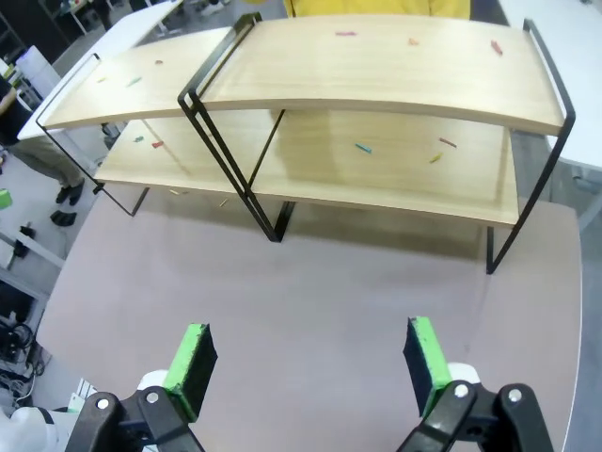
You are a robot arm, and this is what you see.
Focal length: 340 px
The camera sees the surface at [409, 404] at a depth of 45.9 centimetres.
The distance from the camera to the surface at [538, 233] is 53.0 centimetres.
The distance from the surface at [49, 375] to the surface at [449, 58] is 246.1 centimetres.
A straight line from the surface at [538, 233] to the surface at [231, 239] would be 60.3 centimetres long.
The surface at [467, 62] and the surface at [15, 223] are 356.8 centimetres apart.
